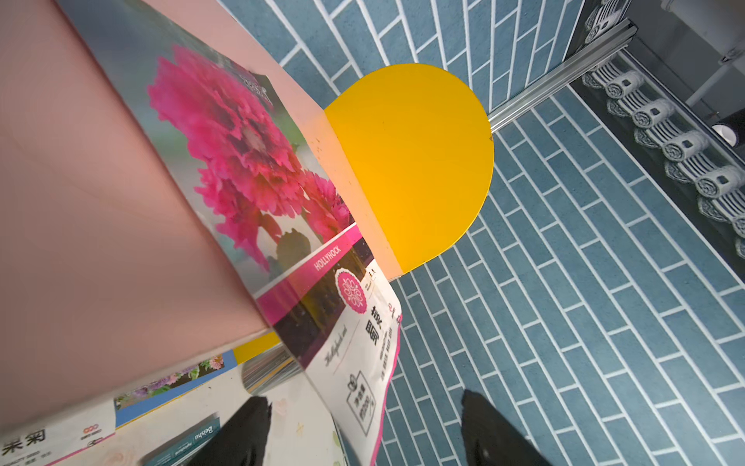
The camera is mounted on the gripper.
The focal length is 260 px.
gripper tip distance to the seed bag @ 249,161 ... 0.102m.
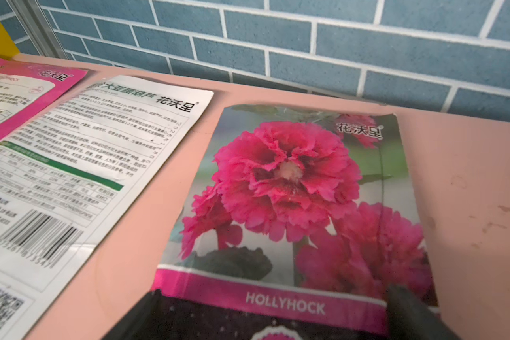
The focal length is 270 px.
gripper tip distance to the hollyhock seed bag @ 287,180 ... 0.053m.
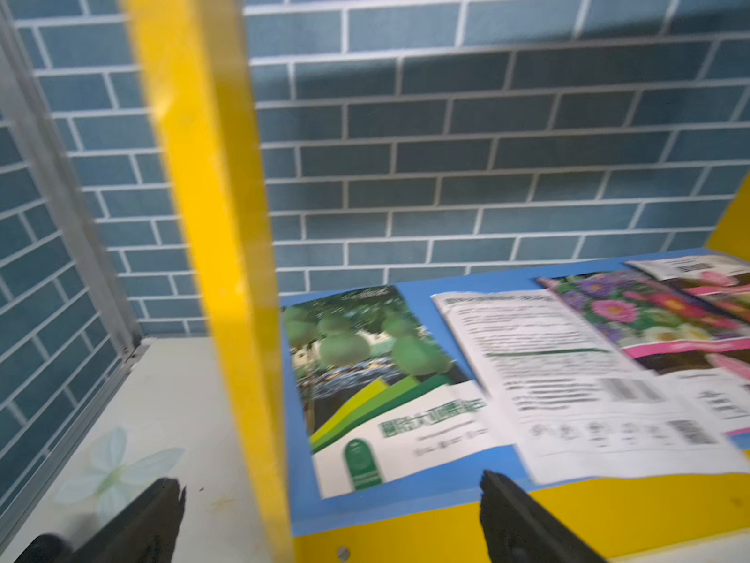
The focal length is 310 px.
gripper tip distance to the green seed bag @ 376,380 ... 0.115m.
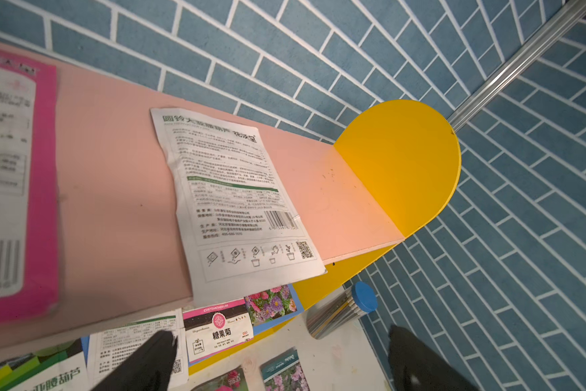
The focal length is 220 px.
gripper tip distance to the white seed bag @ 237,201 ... 0.112m.
